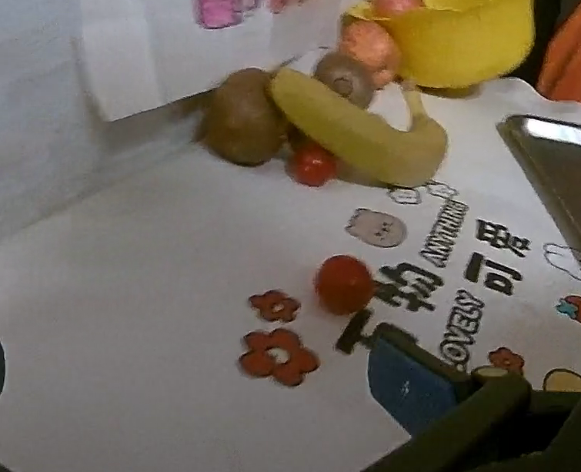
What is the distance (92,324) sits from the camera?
8.31 inches

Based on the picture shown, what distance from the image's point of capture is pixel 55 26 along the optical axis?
225mm

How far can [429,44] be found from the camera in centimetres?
52.3

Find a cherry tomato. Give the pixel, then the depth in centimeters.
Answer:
(345, 283), 24.3 centimeters

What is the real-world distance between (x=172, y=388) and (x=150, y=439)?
0.080ft

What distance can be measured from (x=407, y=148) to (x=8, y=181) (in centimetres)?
23.6

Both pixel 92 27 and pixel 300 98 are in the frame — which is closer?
pixel 92 27

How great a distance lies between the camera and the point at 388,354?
0.441 ft

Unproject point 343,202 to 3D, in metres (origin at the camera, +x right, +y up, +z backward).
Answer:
(0.032, 0.019, -0.339)

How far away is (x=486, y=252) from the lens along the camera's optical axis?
0.322 m

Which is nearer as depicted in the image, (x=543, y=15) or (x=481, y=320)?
(x=481, y=320)

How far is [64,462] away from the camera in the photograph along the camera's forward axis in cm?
15.8

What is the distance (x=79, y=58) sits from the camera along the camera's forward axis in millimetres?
246

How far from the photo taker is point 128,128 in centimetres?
30.1

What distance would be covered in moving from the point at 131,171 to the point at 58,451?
0.187 metres

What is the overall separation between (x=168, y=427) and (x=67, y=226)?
12.5cm

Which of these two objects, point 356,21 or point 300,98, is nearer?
point 300,98

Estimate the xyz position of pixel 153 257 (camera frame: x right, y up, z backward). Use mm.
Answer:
(-62, -10, -255)
